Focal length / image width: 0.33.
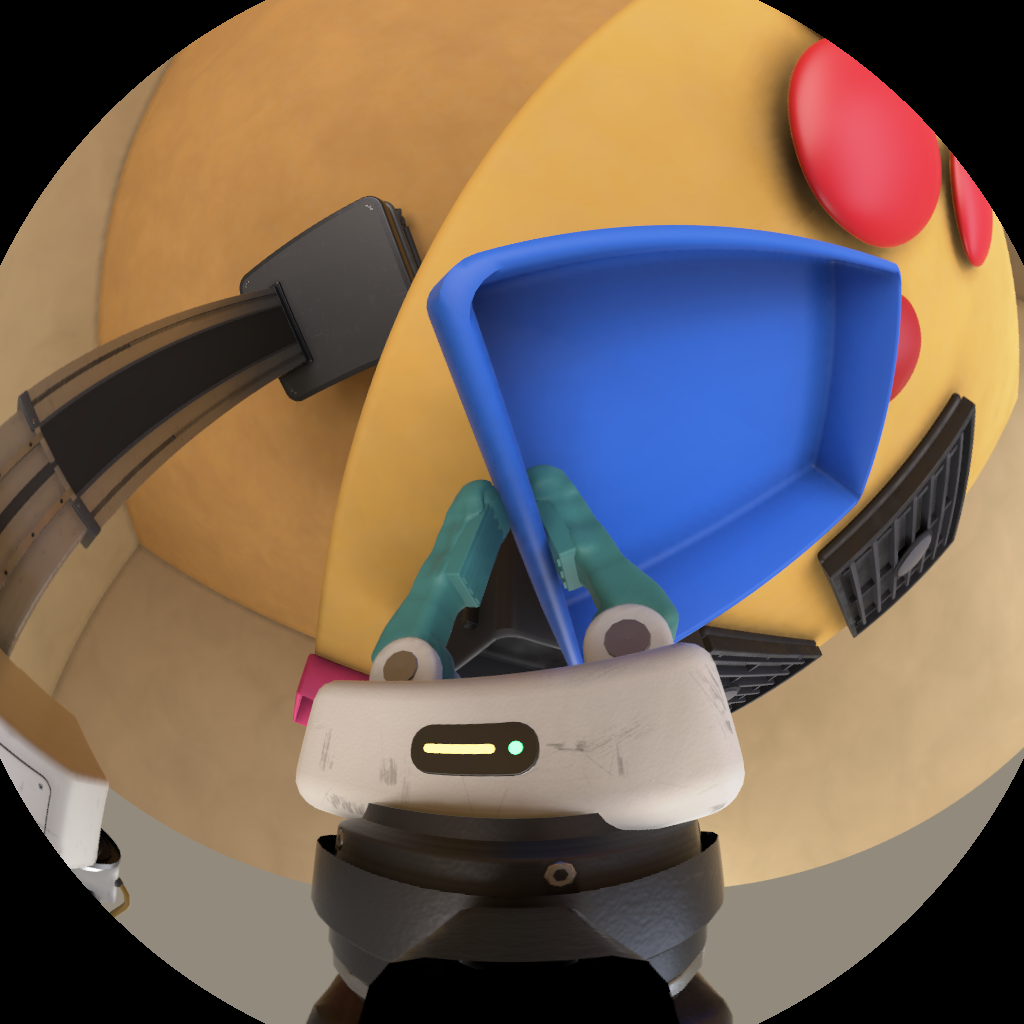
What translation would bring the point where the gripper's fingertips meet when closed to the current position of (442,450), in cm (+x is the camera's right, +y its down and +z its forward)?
(-5.9, -4.6, 15.8)

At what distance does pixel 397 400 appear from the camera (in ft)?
0.824

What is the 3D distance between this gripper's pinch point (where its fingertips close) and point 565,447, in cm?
3.4

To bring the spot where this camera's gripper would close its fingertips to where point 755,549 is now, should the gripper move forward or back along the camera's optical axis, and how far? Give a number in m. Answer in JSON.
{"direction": "forward", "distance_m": 0.054}

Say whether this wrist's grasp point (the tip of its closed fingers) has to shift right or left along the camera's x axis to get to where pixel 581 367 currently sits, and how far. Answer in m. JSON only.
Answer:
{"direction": "right", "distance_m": 0.025}

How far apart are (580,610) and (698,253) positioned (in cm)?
19.1

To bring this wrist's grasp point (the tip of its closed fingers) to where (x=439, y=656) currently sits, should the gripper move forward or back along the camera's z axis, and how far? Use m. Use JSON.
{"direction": "back", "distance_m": 0.047}

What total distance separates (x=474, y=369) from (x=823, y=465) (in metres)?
0.294

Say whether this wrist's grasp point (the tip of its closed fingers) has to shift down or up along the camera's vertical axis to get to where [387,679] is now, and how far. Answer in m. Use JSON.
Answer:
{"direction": "down", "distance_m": 0.043}

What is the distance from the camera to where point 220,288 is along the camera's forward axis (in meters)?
0.695

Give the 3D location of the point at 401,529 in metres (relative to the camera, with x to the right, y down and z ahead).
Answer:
(-0.113, 0.018, 0.337)

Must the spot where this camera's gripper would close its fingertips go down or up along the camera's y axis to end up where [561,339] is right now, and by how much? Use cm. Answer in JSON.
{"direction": "up", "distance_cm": 5.7}

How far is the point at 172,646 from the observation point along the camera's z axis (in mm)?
1331

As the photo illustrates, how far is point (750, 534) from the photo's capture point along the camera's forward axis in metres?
0.186

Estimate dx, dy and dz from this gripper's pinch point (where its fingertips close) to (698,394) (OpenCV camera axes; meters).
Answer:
(0.089, -0.051, 0.018)

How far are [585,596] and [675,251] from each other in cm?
18.2

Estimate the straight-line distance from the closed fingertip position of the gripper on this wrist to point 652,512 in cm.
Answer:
9.2

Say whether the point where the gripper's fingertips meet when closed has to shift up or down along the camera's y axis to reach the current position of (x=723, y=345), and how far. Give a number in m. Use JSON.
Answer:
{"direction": "up", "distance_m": 0.075}

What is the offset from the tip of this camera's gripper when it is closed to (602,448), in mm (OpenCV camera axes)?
(38, -22, 20)

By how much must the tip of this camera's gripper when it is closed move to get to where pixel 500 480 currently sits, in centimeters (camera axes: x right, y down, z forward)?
(-0.4, -0.2, -4.2)
